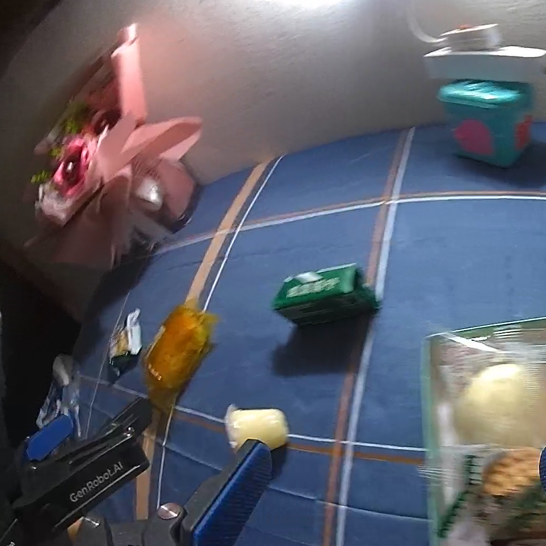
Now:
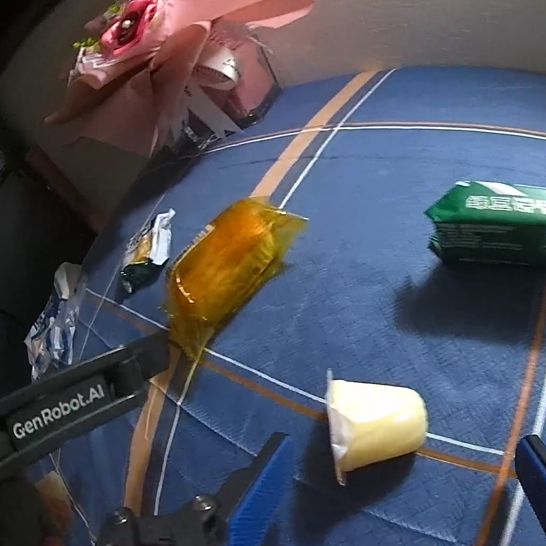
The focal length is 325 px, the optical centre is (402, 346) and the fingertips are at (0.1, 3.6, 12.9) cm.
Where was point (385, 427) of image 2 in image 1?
[263, 434]
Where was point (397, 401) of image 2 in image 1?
[270, 417]
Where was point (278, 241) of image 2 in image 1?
[206, 330]
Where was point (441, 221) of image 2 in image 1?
[278, 308]
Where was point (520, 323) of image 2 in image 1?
[341, 357]
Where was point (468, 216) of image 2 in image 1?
[290, 302]
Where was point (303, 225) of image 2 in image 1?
[216, 319]
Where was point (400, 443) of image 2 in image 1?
[272, 442]
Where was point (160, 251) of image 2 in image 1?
[135, 343]
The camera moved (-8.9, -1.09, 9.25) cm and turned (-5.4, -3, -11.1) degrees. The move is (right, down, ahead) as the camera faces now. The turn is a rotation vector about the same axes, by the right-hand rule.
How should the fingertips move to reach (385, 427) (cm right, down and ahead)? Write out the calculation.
Same point in image 1: (263, 434)
Lens distortion: too large to triangulate
Estimated depth: about 11.5 cm
Right of the camera = (x - centre x) * depth / focal length = (385 - 402) * 11.5 / 325 = -0.6 cm
Down from the camera = (y - centre y) * depth / focal length = (427 - 346) * 11.5 / 325 = 2.9 cm
Offset = (right, down, depth) - fingertips = (-0.6, 2.9, 11.5) - (0.1, 3.6, 12.9) = (-0.7, -0.7, -1.4) cm
If I closed now, would that point be between the fingertips? maybe
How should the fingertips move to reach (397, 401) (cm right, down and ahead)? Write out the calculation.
Same point in image 1: (270, 417)
Lens distortion: too large to triangulate
Estimated depth: about 12.2 cm
Right of the camera = (x - centre x) * depth / focal length = (397 - 402) * 12.2 / 325 = -0.2 cm
Down from the camera = (y - centre y) * depth / focal length = (401 - 346) * 12.2 / 325 = 2.1 cm
Offset = (right, down, depth) - fingertips = (-0.2, 2.1, 12.2) - (0.1, 3.6, 12.9) = (-0.3, -1.5, -0.7) cm
If I closed now, would that point be between the fingertips? maybe
